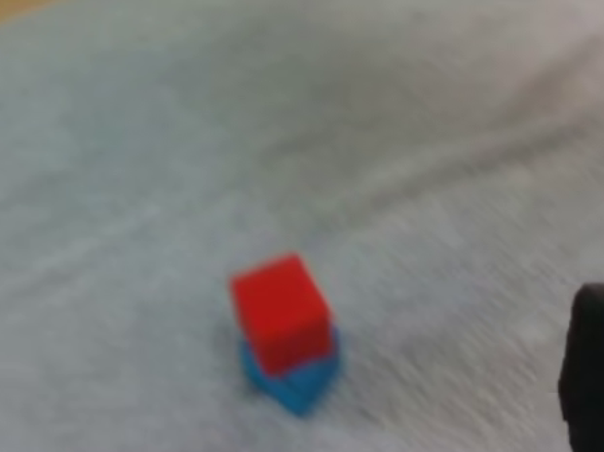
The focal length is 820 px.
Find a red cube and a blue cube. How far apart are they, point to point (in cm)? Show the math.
Red cube: pixel (280, 312), depth ≈ 38.8 cm
Blue cube: pixel (296, 378), depth ≈ 40.3 cm
Offset in the image plane ≈ 3.6 cm
Depth offset = 40.3 − 38.8 = 1.5 cm
Distance = √(offset in the image plane² + depth offset²) = √(3.6² + 1.5²) = 3.9 cm
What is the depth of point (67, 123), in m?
0.566
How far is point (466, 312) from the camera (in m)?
0.429
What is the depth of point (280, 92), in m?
0.568
